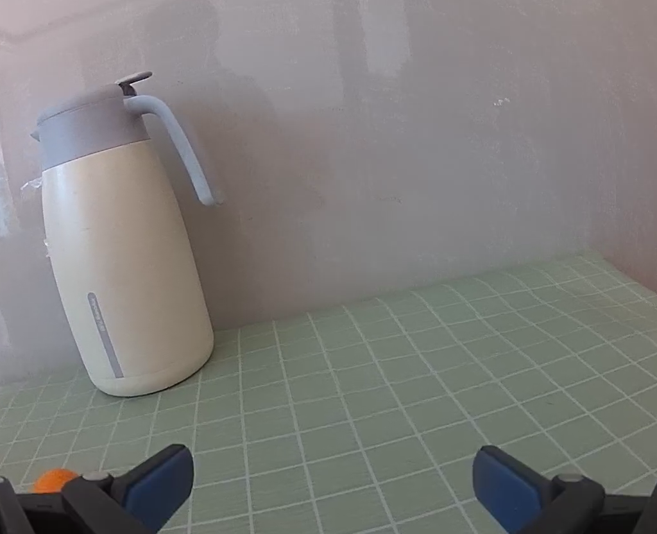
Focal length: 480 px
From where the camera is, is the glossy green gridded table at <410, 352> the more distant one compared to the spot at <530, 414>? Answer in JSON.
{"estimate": true}
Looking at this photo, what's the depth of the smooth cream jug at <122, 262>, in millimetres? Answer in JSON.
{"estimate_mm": 358}
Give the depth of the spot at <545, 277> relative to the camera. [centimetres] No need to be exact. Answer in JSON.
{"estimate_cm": 49}
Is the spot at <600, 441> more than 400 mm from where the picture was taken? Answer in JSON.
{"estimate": false}
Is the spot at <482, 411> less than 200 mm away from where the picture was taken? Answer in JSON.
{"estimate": false}
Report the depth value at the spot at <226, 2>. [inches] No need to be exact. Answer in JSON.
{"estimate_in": 17}
